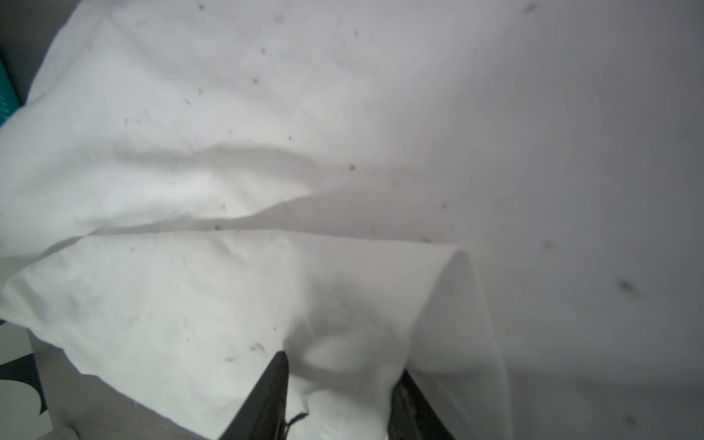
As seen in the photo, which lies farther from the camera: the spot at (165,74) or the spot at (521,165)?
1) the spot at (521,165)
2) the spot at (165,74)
2)
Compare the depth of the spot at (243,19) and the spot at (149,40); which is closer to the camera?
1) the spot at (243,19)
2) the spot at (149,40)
1)
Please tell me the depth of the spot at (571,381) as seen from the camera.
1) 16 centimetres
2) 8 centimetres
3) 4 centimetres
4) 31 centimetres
2)
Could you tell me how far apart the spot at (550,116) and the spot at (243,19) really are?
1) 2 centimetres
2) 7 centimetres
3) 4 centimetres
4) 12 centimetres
4)
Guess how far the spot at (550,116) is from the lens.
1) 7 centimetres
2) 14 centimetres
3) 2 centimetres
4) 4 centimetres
1)
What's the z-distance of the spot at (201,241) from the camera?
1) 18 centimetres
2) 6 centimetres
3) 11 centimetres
3)
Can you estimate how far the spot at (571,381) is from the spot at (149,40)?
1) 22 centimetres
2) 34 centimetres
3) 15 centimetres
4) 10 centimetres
1)
